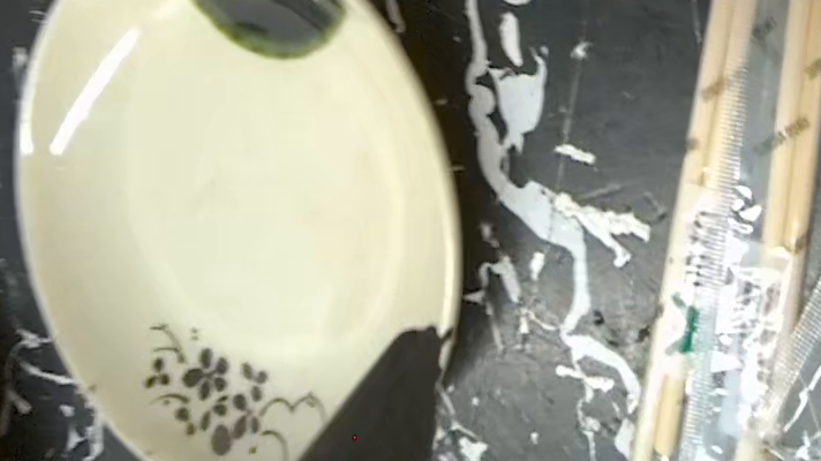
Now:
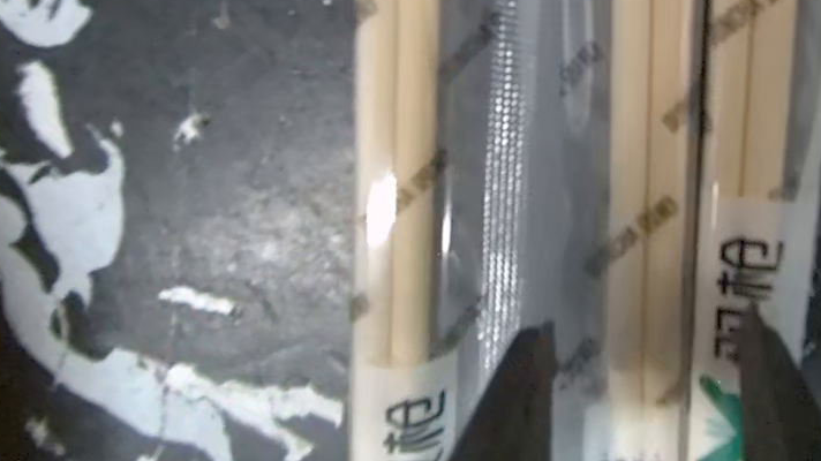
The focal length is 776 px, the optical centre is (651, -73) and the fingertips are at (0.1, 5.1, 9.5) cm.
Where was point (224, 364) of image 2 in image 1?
[586, 195]
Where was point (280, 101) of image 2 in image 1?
[627, 36]
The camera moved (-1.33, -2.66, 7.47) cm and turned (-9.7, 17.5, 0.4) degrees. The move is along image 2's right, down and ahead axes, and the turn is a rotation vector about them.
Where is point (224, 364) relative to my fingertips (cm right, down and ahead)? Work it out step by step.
In image 1: (586, 195)
Lens distortion: small
Without the rotation = (586, 195) rotated by (9.7, -17.5, -0.4) degrees = (343, 69)
Shift in y = 69 - 364 = -295 px
Pixels from centre = 69 - (-73) = 142 px
Depth = (focal length * move down - pixels from centre * move ahead) / shift = (776 * (-2.66) - 142 * 7.47) / (-295) = (-2064.16 - 1060.74) / (-295) = -3124.9 / (-295) = 10.6 cm
Right of the camera: about -5.8 cm
Down from the camera: about 5.6 cm
Offset = (right, down, depth) - fingertips = (-5.8, 5.6, 10.6) - (0.1, 5.1, 9.5) = (-5.9, 0.5, 1.1) cm
Between the fingers? no
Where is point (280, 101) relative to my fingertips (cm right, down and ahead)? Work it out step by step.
In image 1: (627, 36)
Lens distortion: small
Without the rotation = (627, 36) rotated by (9.7, -17.5, -0.4) degrees = (381, -94)
Shift in y = -94 - 101 = -195 px
Pixels from centre = -94 - (-73) = -21 px
Depth = (focal length * move down - pixels from centre * move ahead) / shift = (776 * (-2.66) - (-21) * 7.47) / (-195) = (-2064.16 - (-156.87)) / (-195) = -1907.29 / (-195) = 9.8 cm
Right of the camera: about -4.7 cm
Down from the camera: about 2.0 cm
Offset = (right, down, depth) - fingertips = (-4.7, 2.0, 9.8) - (0.1, 5.1, 9.5) = (-4.8, -3.1, 0.3) cm
Between the fingers? no
